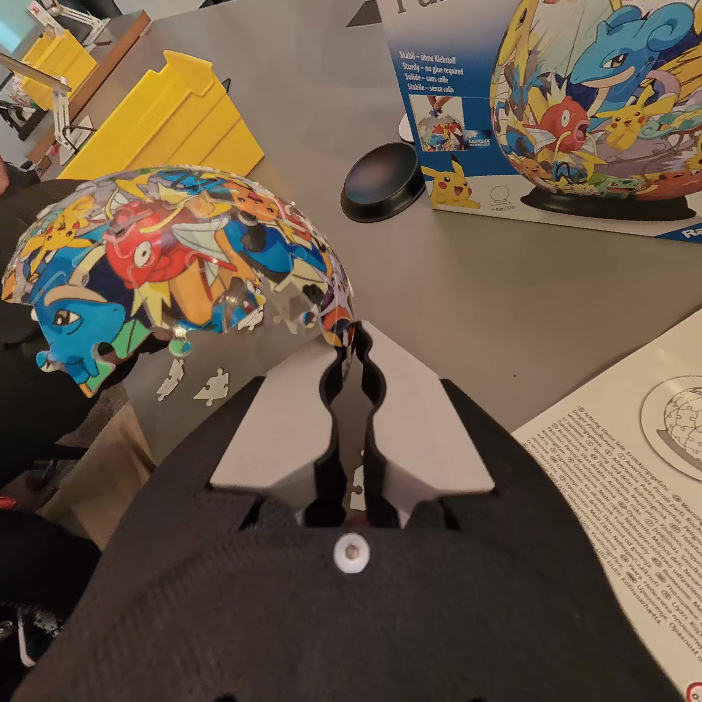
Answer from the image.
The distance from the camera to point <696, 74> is 4.3 inches.
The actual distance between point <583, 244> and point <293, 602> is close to 9.4 inches.
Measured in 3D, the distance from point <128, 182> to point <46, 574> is 12.9 inches.
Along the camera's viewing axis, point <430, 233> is 9.6 inches out.
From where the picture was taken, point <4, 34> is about 110.5 inches away.
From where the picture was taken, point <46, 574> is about 9.3 inches away.
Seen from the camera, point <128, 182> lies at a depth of 3.3 inches.
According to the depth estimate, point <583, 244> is 7.4 inches from the camera.
